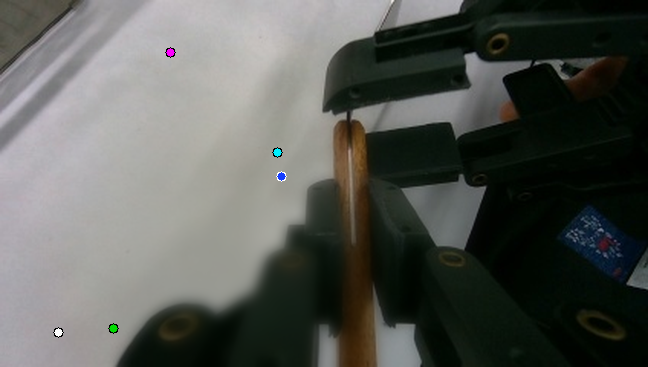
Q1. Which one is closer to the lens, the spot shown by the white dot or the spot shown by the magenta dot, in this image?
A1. the spot shown by the white dot

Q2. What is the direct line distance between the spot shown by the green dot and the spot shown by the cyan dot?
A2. 11 cm

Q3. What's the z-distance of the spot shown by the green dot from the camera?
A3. 14 cm

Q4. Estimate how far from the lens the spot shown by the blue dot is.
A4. 17 cm

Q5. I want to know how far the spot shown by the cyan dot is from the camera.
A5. 17 cm

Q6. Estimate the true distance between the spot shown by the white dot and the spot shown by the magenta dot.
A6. 14 cm

